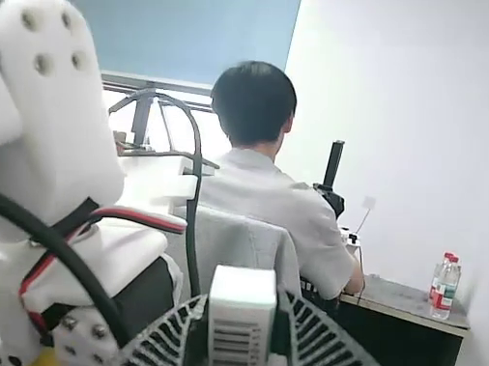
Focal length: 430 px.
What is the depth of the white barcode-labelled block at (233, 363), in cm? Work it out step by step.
Actual size ≈ 1.8 cm
Edge pixels: (208, 363), (267, 365)
Size in the image = √((267 - 208)² + (365 - 363)²) = 59 px
Distance = focal length × actual size / size in the image = 430 × 1.8 / 59 = 13.1 cm
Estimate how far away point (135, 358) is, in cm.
10.0
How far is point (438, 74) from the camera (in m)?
1.796
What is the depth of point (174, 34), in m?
2.237
